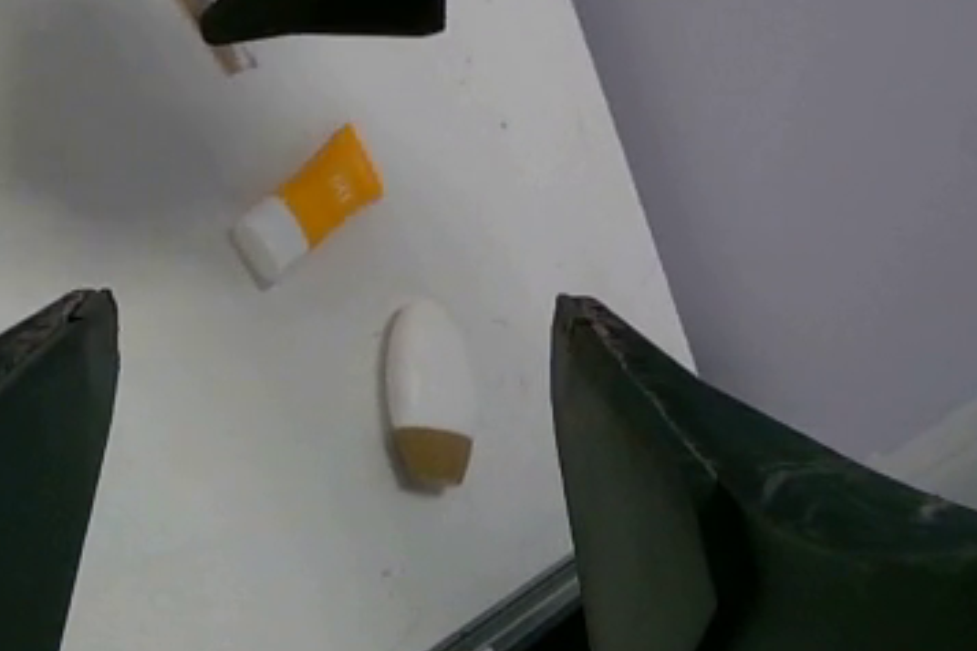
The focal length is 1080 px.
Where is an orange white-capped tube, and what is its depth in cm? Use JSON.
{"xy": [337, 181], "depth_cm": 55.9}
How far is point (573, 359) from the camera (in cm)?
13.0
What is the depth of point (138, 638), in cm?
41.6
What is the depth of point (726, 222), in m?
0.855
